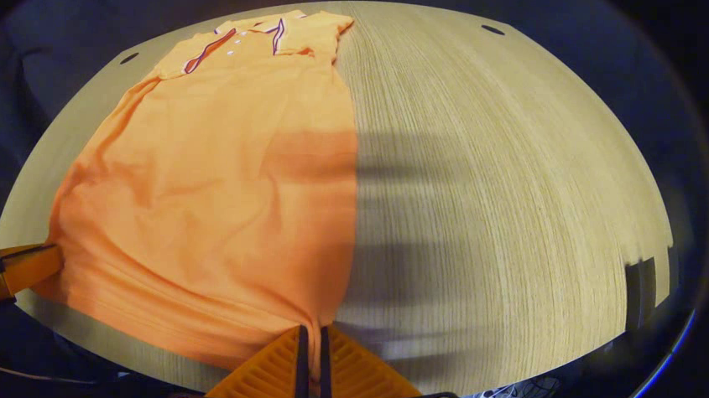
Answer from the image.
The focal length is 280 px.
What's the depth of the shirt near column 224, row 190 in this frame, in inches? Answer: Approximately 6.6 inches.
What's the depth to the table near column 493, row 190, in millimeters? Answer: Approximately 184 millimeters.
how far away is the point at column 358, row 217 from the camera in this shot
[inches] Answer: Approximately 6.6 inches.
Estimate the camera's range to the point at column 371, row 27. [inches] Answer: Approximately 13.8 inches.
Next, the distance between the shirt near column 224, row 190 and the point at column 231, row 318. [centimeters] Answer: Approximately 9.5 centimeters.
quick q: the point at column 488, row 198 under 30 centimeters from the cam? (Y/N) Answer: Y.
